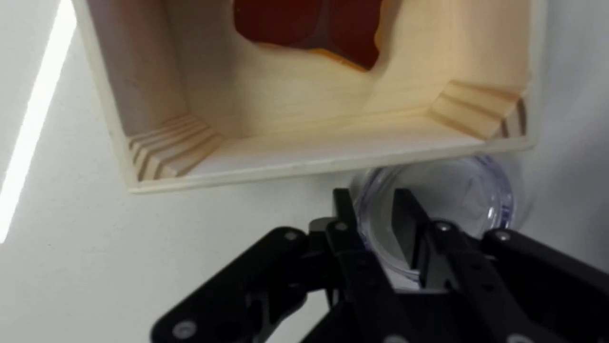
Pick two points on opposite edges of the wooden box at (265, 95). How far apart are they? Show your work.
True size ≈ 13.3 cm
Edge pixels: (100, 95), (540, 95)
Size in pixels = 540 - 100 = 440 px
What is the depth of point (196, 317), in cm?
8.4
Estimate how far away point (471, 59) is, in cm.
14.0
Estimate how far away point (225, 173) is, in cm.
11.3
